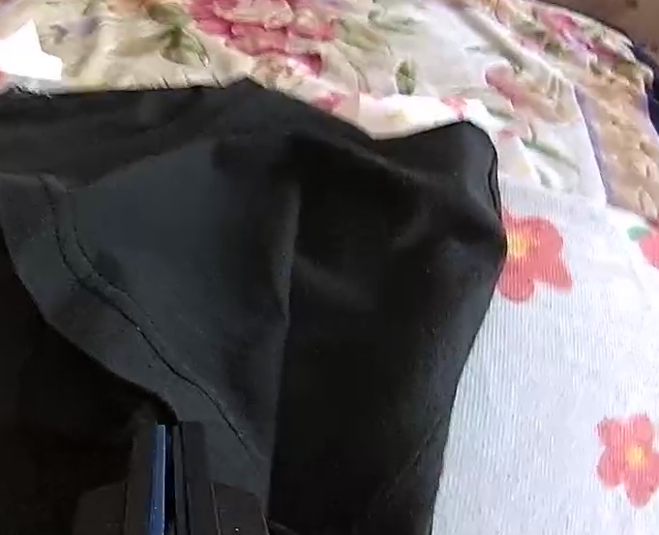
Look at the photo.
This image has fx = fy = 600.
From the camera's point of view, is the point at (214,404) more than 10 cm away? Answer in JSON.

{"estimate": true}

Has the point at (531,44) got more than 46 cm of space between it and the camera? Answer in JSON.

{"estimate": true}

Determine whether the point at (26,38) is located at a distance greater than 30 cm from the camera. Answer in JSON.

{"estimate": true}

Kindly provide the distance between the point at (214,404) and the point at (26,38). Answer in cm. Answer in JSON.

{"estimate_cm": 61.2}

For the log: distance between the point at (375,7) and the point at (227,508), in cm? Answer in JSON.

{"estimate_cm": 103.3}

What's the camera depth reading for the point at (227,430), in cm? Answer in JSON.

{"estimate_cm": 15.1}

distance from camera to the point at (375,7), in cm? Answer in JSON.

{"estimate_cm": 99.1}

